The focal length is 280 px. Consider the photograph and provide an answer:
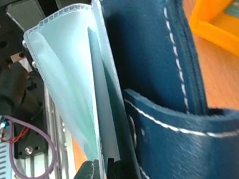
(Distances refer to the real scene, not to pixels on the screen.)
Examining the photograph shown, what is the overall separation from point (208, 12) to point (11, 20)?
1.487 feet

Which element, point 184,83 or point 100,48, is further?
point 100,48

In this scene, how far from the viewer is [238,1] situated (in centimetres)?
58.2

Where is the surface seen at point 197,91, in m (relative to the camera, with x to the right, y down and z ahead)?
(0.018, 0.000, 0.067)

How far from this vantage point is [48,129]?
560mm

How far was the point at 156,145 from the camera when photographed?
75mm

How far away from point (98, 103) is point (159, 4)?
0.04m

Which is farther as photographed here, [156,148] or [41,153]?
[41,153]

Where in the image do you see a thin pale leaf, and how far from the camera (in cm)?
(103, 85), 9.3 cm

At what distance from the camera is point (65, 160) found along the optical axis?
51.9cm

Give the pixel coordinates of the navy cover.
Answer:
(162, 49)

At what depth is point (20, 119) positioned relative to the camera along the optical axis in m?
0.55

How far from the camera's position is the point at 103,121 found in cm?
9.3

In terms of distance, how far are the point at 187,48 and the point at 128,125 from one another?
0.04m

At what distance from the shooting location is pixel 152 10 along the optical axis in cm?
7.1

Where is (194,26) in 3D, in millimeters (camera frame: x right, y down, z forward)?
(143, -121, 543)

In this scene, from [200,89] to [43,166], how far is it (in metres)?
0.51

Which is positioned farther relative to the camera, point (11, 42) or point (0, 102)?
point (0, 102)

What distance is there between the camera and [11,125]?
563mm
